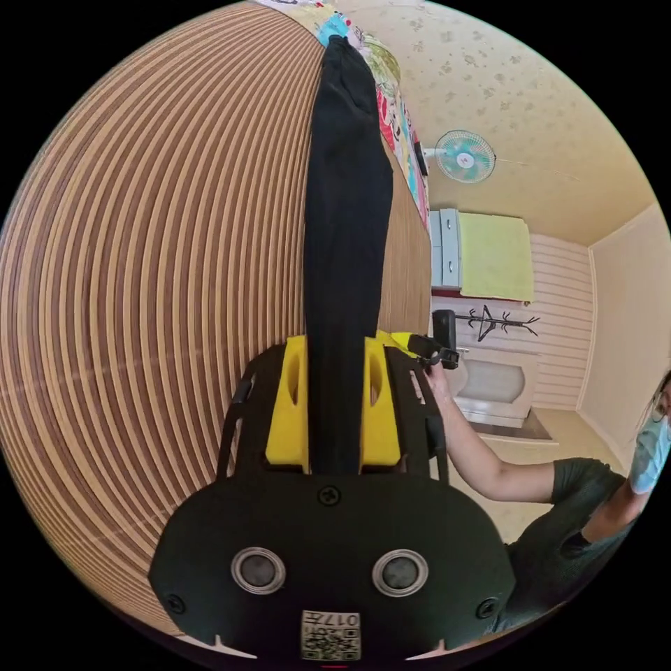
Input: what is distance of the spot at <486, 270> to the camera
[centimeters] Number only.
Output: 165.2
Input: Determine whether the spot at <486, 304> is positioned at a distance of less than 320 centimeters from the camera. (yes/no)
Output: Yes.
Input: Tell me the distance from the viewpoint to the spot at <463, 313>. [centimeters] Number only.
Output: 207.5
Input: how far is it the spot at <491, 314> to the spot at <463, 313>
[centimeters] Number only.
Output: 35.2
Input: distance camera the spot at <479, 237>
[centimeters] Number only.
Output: 160.1
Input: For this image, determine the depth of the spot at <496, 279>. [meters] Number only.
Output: 1.630
